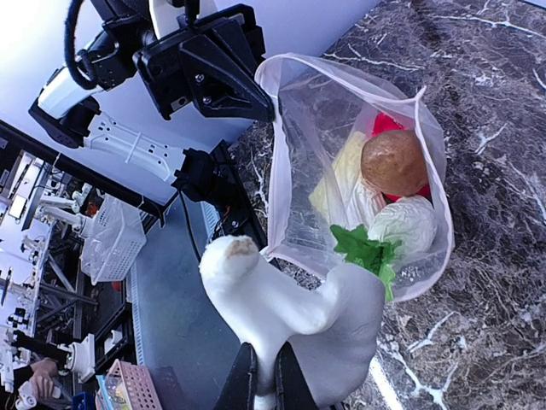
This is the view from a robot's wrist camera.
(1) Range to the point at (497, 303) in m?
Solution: About 0.241 m
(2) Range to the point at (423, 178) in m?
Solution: About 0.223 m
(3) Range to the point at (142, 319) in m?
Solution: About 0.701 m
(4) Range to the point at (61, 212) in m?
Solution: About 1.103 m
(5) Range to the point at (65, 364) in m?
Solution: About 0.719 m
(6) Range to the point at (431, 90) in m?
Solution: About 0.406 m
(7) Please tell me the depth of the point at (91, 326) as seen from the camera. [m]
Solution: About 2.929 m
